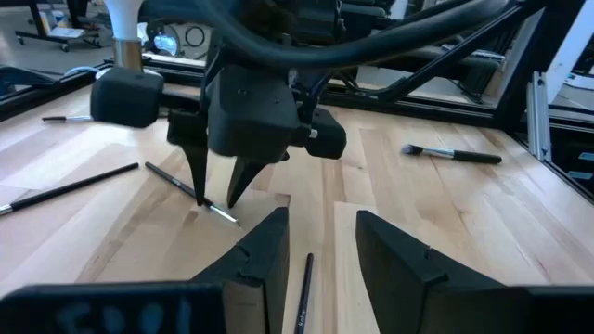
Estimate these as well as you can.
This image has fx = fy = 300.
Operator: From the tips of the fingers, how far forward along the approach axis is the dark brush handle at pixel (462, 156), in millimetres?
Robot: 305
Operator: how far sideways is the dark brush handle at pixel (462, 156) from the tool tip
(in millimetres)
Robot: right: 217
